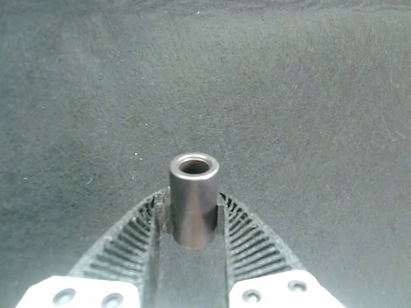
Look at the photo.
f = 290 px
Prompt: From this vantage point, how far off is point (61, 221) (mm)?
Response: 148 millimeters

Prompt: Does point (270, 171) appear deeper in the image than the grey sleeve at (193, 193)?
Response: yep

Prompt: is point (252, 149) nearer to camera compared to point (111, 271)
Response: nope

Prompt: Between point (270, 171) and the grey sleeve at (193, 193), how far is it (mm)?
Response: 105 millimeters

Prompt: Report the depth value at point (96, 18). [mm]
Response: 182 millimeters

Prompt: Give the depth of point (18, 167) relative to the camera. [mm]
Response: 146 millimeters

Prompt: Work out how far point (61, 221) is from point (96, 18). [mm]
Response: 123 millimeters

